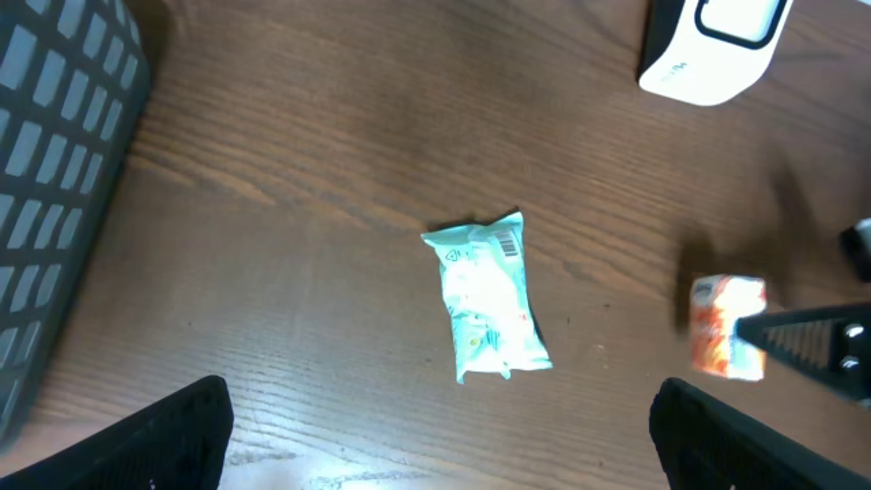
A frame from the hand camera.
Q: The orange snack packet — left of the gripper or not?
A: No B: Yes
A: A
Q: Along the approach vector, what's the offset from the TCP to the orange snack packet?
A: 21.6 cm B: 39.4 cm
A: A
